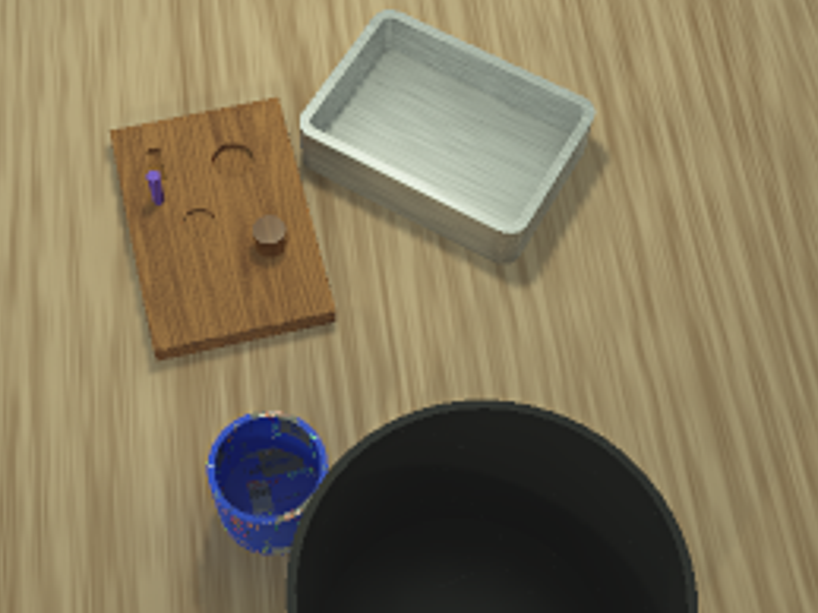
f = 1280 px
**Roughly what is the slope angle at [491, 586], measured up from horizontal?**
0 degrees

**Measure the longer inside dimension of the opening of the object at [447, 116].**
150 millimeters

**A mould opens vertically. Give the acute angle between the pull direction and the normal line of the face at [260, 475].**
1 degree

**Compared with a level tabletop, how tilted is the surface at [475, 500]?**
87 degrees

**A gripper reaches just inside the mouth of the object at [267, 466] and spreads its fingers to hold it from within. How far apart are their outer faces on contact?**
59 millimeters

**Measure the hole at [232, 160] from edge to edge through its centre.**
28 millimeters

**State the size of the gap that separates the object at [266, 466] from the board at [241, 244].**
74 millimeters

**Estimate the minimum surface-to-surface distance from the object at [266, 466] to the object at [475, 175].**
177 millimeters

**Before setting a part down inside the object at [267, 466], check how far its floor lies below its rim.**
51 millimeters

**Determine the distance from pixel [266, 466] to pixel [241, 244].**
149 millimeters

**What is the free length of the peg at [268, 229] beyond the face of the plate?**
18 millimeters

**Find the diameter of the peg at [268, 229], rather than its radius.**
21 millimeters

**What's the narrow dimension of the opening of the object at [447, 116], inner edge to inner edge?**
104 millimeters

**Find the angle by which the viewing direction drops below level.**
62 degrees

